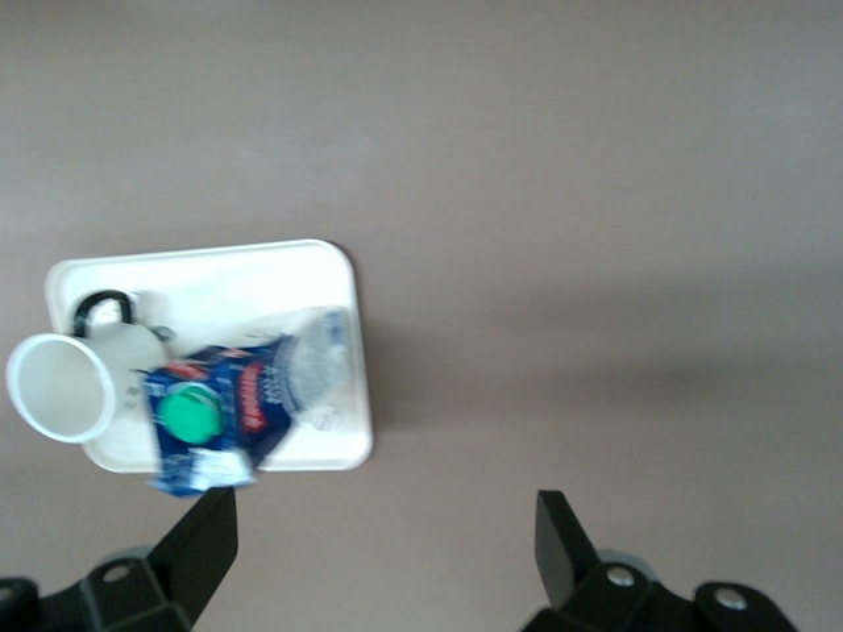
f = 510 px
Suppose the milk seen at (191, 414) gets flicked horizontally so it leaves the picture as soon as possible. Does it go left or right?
Left
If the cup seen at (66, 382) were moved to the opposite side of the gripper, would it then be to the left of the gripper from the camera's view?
No
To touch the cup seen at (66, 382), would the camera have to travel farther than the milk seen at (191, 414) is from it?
Yes
